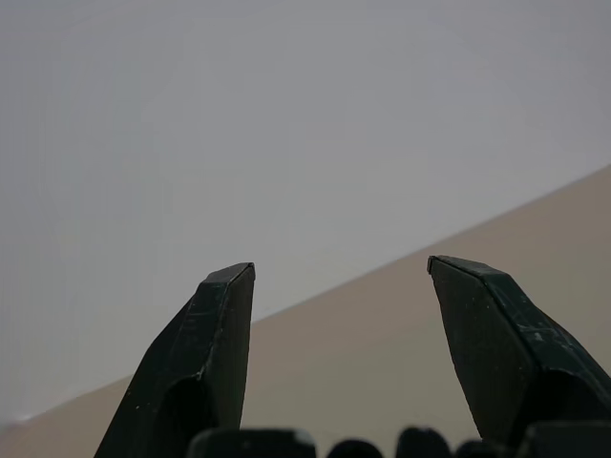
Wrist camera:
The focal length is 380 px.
**For the spot at [452, 316] and the spot at [522, 380], whose distance to the camera is larger?**
the spot at [452, 316]

**How much distance separates the camera from the spot at [492, 323] (centimetres)?**
7.2 cm

**Depth of the spot at [518, 325] from the viewer (centimetres)?**
6.6 cm

